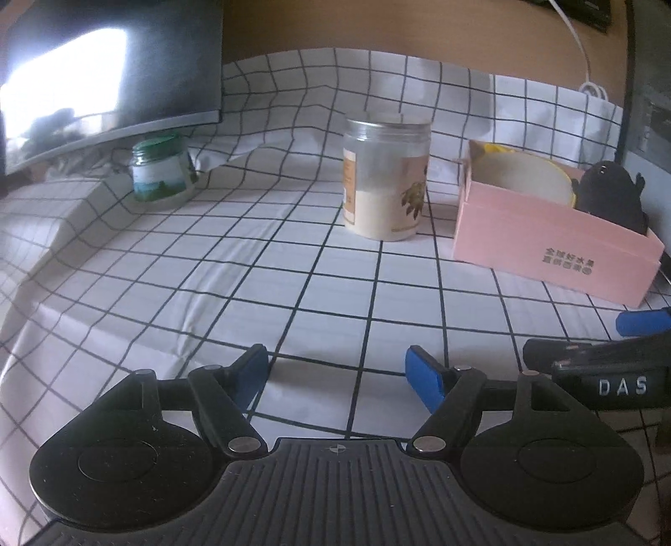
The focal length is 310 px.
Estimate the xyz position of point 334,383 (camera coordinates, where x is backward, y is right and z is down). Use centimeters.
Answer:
(-15.5, -0.1, 5.3)

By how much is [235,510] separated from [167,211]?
0.36 m

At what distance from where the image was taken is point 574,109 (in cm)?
29.1

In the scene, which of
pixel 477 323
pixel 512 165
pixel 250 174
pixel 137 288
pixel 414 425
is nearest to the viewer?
pixel 414 425

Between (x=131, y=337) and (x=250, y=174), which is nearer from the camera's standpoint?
(x=131, y=337)

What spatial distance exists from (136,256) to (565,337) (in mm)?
361

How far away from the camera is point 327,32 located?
0.35 m

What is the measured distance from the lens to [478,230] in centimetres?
22.2

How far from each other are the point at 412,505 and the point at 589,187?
11.10 inches

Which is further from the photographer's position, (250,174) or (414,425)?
(250,174)

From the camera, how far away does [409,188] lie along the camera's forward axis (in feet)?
0.78

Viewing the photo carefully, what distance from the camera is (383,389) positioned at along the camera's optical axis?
0.496ft

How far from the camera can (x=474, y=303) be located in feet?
0.67

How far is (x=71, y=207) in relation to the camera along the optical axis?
267mm

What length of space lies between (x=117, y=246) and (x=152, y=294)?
11.4cm

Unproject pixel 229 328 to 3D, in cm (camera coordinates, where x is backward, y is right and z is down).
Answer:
(-18.5, -6.6, 3.1)

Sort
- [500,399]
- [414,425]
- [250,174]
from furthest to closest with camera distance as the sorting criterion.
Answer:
[250,174], [414,425], [500,399]

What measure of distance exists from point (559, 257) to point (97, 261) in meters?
0.42

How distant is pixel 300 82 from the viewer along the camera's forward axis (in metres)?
0.39

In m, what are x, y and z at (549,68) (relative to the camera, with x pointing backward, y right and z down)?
(-0.295, 0.307, -0.301)

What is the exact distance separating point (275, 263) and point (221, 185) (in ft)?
0.68

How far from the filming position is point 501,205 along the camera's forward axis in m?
0.20

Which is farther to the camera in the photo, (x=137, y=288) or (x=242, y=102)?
(x=242, y=102)
